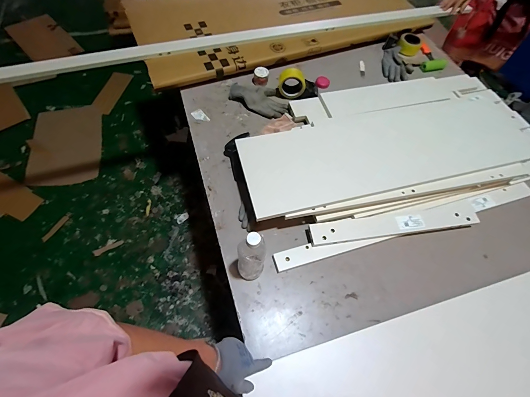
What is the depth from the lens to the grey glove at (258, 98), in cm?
98.7
